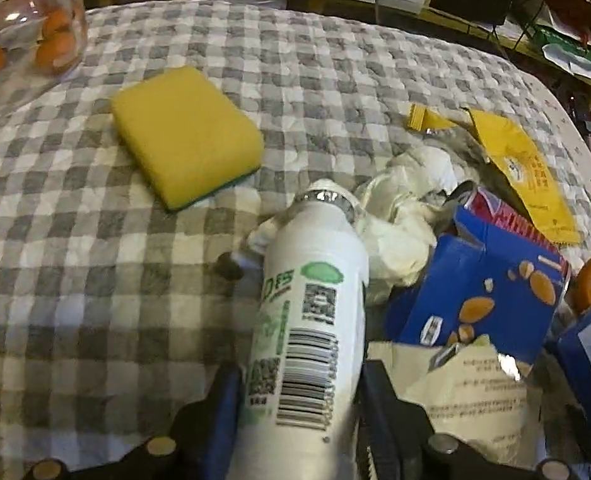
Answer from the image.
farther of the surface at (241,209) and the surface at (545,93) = the surface at (545,93)
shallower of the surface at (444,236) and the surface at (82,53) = the surface at (444,236)
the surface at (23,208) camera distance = 190 mm
